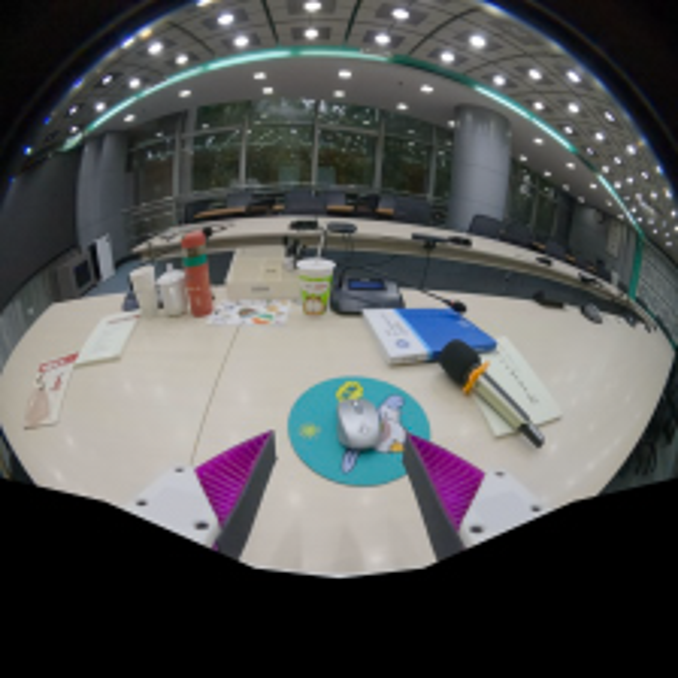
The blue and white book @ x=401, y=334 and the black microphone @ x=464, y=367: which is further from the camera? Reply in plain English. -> Of the blue and white book @ x=401, y=334 and the black microphone @ x=464, y=367, the one with the larger depth is the blue and white book.
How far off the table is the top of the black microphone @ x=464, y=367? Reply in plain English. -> Measured up from the table, the highest point of the black microphone @ x=464, y=367 is at 7.0 cm.
